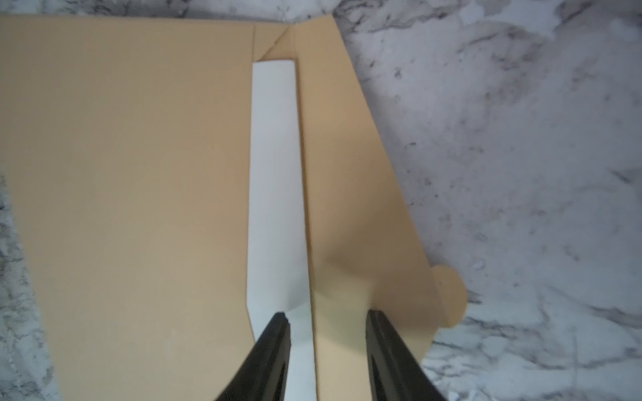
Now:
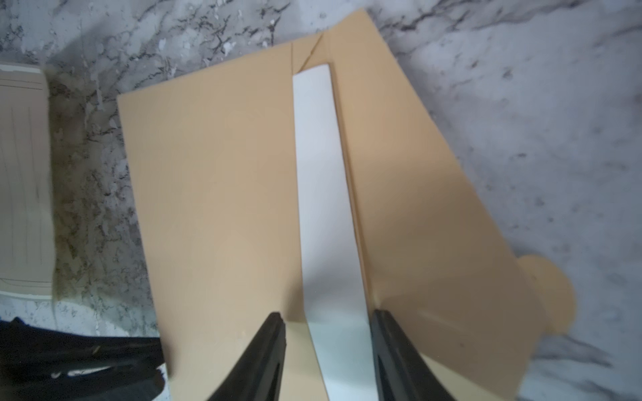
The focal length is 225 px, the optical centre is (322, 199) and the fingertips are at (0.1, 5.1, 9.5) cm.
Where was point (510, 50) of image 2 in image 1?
[398, 53]
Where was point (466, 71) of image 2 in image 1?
[366, 70]
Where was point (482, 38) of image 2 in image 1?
[376, 40]
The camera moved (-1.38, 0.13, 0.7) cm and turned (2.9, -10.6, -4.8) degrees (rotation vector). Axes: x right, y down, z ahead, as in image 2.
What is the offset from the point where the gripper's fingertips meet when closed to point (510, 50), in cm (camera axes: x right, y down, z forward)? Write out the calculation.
In image 1: (398, 53)
Lens distortion: small
Without the rotation = (398, 53) rotated by (-2.9, 10.6, 4.8) degrees = (457, 66)
Parallax in x = 457 - 510 = -53 px
Pixels from centre = 457 - 322 = 135 px
Depth = (focal length × move right - pixels from centre × move ahead) / parallax = (225 × (-1.38) - 135 × 0.7) / (-53) = (-310.5 - 94.5) / (-53) = -405 / (-53) = 7.6 cm
Right of the camera ≈ 6.4 cm
Down from the camera ≈ -4.7 cm
Offset = (right, down, depth) - fingertips = (6.4, -4.7, 7.6) - (0.1, 5.1, 9.5) = (6.3, -9.8, -1.9) cm
Would the fingertips close on that exact spot? no
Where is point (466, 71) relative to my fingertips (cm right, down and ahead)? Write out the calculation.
In image 1: (366, 70)
Lens distortion: small
Without the rotation = (366, 70) rotated by (-2.9, 10.6, 4.8) degrees = (420, 84)
Parallax in x = 420 - 466 = -46 px
Pixels from centre = 420 - 322 = 98 px
Depth = (focal length × move right - pixels from centre × move ahead) / parallax = (225 × (-1.38) - 98 × 0.7) / (-46) = (-310.5 - 68.6) / (-46) = -379.1 / (-46) = 8.2 cm
Right of the camera ≈ 5.3 cm
Down from the camera ≈ -4.4 cm
Offset = (right, down, depth) - fingertips = (5.3, -4.4, 8.2) - (0.1, 5.1, 9.5) = (5.2, -9.5, -1.3) cm
Would the fingertips close on that exact spot? no
